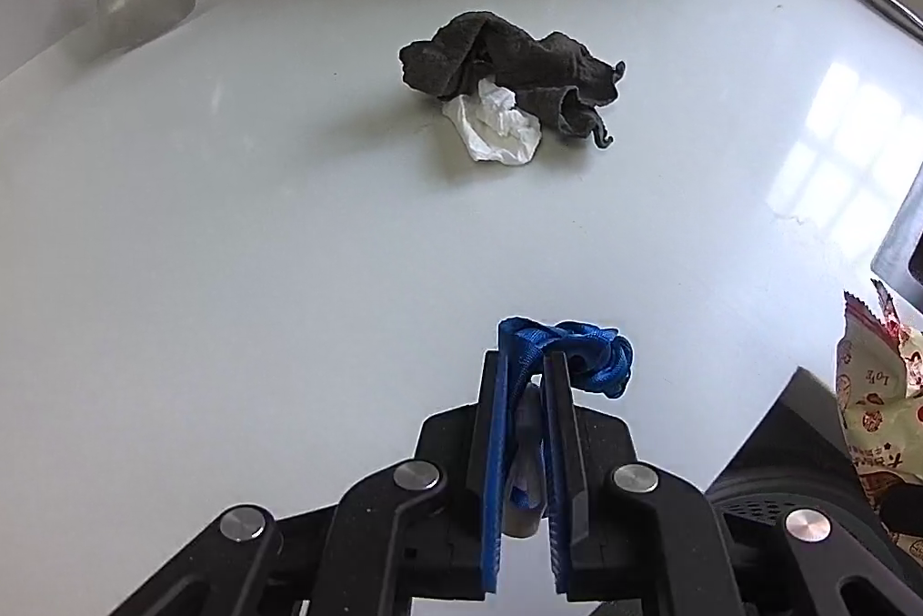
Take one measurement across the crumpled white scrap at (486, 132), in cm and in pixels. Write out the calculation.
True size ~ 3.9 cm
Edge pixels: (464, 147), (520, 111)
Size in pixels = sqrt((520 - 464)**2 + (147 - 111)**2) = 67 px
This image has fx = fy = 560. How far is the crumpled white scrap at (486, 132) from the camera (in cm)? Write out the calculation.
Distance = focal length * true size / size in pixels = 560 * 3.9 / 67 = 32.6 cm
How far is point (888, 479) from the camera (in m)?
0.126
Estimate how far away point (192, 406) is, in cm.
22.8
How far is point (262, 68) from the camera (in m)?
0.388
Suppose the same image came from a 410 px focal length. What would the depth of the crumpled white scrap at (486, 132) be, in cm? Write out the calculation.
Distance = focal length * true size / size in pixels = 410 * 3.9 / 67 = 23.9 cm
